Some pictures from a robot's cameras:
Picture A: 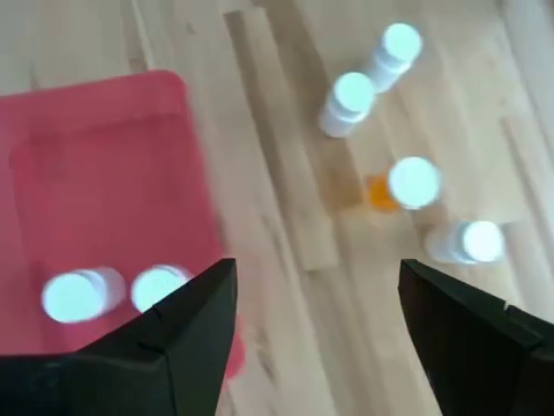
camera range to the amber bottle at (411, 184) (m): 0.320
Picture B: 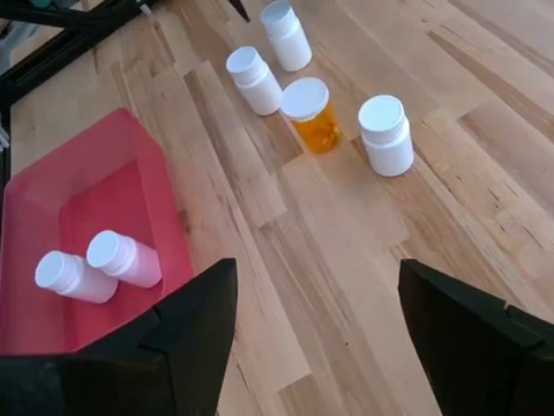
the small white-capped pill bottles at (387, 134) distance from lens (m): 0.290
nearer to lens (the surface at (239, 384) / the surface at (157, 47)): surface at (239, 384)
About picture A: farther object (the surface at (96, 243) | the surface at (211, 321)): surface at (96, 243)
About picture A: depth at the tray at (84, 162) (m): 0.359
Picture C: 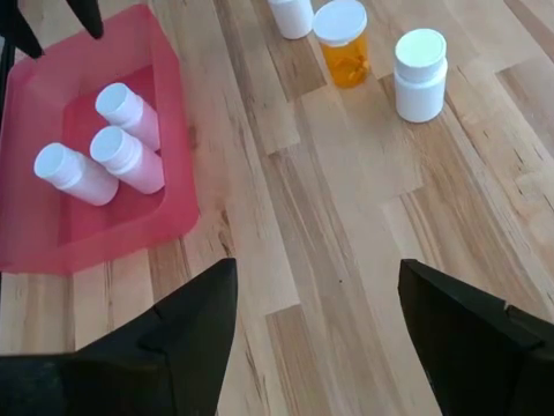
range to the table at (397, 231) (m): 0.298
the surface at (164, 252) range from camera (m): 0.361
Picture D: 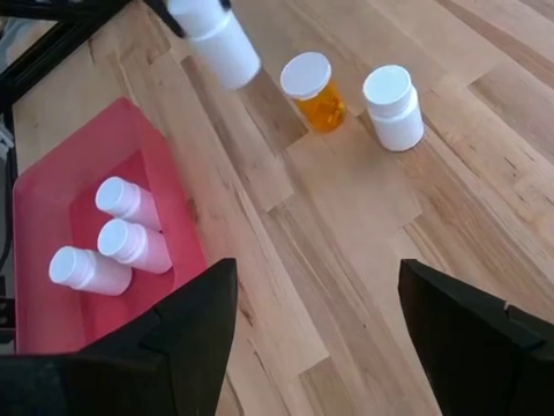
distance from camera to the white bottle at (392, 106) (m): 0.275
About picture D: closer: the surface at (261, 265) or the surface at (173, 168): surface at (261, 265)
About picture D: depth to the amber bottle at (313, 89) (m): 0.313
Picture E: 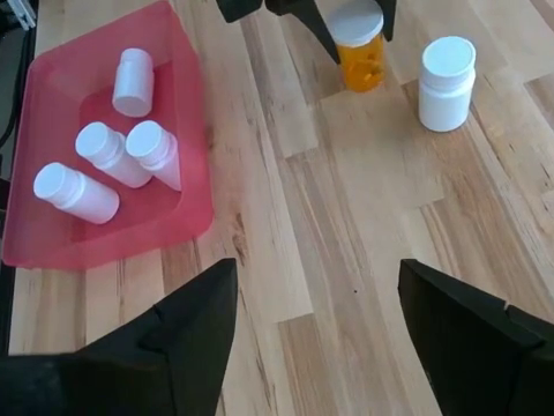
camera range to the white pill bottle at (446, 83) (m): 0.261
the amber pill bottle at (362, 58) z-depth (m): 0.310
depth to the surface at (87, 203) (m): 0.364
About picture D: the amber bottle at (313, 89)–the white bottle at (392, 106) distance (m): 0.072
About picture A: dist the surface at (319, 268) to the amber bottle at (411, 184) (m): 0.120
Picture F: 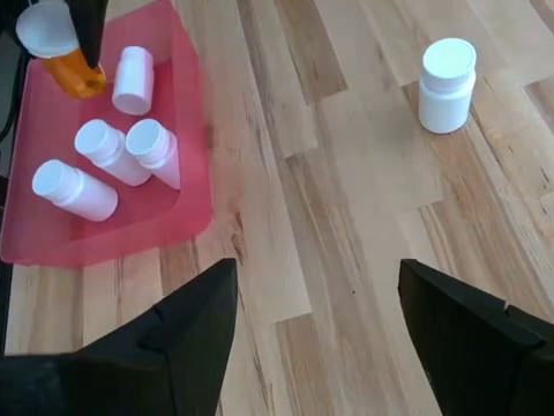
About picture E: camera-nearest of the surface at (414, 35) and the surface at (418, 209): surface at (418, 209)
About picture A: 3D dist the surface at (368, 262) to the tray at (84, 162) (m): 0.292
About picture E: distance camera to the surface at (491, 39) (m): 0.330
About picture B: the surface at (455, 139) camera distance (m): 0.334
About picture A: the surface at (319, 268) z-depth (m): 0.369
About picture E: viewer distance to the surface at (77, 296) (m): 0.380
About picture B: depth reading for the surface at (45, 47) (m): 0.691
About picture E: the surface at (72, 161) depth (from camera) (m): 0.446
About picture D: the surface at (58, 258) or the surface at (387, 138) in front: surface at (387, 138)
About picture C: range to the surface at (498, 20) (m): 0.334
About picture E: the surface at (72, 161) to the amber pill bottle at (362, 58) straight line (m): 0.348
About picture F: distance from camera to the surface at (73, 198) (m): 0.352
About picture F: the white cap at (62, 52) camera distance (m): 0.279
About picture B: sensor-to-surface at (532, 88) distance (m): 0.326
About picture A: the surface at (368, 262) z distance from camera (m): 0.374
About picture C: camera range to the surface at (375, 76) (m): 0.355
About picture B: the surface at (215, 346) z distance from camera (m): 0.083
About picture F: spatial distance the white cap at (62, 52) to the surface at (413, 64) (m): 0.296
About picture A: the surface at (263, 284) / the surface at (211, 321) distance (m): 0.286
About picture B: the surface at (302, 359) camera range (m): 0.306
